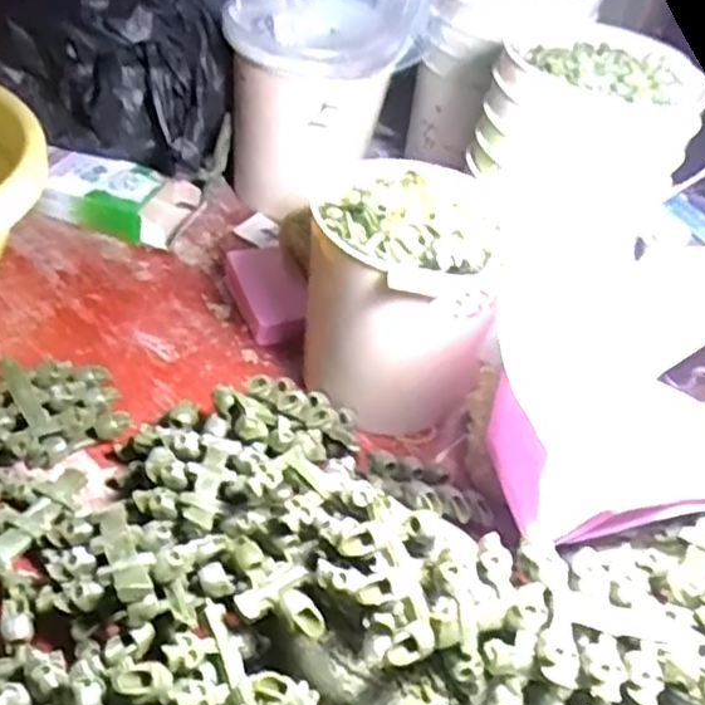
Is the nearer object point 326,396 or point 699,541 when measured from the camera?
point 699,541

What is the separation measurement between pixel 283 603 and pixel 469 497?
5.12 inches

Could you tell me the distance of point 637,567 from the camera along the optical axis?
38.1cm

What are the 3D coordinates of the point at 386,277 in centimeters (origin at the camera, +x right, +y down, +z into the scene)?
(1.6, -3.6, 37.0)

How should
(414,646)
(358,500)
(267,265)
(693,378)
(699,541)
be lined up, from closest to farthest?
1. (414,646)
2. (358,500)
3. (699,541)
4. (693,378)
5. (267,265)

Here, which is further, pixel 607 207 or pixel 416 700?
pixel 607 207

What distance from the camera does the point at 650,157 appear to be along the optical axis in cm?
44.0

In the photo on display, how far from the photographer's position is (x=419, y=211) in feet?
1.352

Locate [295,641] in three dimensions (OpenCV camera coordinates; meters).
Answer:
(-0.024, 0.120, 0.322)

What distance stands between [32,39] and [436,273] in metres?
0.351

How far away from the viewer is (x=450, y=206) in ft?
1.372

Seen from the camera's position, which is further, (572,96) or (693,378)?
(693,378)

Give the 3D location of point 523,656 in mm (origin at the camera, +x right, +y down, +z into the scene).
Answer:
(65, 116, 296)

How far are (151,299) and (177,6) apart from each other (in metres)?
0.206

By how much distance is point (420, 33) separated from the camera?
1.782ft

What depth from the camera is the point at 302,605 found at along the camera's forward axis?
0.307 metres

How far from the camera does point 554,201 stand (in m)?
0.449

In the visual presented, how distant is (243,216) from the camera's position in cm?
59.7

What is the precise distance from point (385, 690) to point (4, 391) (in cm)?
24.6

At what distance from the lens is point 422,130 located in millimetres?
609

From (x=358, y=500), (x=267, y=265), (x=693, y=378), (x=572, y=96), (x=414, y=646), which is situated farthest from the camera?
(x=267, y=265)

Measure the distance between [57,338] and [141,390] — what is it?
6.8 cm

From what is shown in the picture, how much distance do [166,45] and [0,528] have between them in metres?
0.360
